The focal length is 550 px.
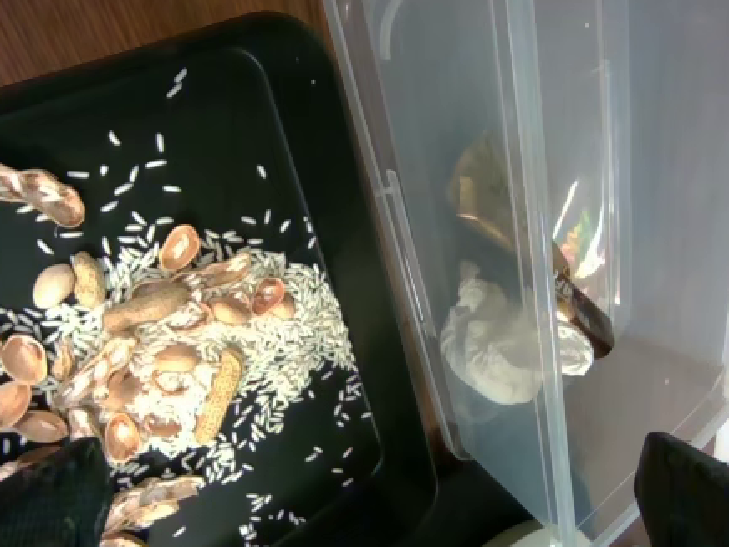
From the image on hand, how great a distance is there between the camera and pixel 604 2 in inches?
11.99

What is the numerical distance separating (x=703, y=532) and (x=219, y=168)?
0.641 ft

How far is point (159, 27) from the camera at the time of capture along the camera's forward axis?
0.631 feet

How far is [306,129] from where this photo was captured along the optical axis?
0.764 ft

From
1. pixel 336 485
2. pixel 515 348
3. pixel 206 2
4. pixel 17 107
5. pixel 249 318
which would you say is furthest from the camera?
pixel 336 485

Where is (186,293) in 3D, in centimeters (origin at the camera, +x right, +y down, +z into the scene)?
(-7.2, 0.8, 22.3)

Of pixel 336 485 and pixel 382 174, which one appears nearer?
pixel 382 174

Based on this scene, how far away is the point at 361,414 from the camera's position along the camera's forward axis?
1.006ft

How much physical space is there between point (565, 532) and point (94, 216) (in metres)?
0.26

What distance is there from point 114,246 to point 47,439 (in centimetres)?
8.0

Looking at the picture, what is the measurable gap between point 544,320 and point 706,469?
13.4 cm

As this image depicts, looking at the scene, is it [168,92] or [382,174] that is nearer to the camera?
[168,92]

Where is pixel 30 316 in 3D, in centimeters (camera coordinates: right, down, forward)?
(-12.0, 1.6, 19.8)

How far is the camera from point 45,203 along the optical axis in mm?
188

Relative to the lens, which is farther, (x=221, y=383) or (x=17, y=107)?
(x=221, y=383)

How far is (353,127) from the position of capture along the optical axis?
246 millimetres

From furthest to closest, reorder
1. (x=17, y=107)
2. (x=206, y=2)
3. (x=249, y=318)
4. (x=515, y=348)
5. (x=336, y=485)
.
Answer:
(x=336, y=485) → (x=515, y=348) → (x=249, y=318) → (x=206, y=2) → (x=17, y=107)

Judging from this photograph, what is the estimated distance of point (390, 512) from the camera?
1.017 feet

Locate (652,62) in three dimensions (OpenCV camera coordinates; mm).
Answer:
(167, -122, 307)

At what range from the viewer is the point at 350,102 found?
0.24 metres

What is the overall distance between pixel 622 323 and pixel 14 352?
1.277 ft

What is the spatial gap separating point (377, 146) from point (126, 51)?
10.9 cm

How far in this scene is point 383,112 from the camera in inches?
9.71
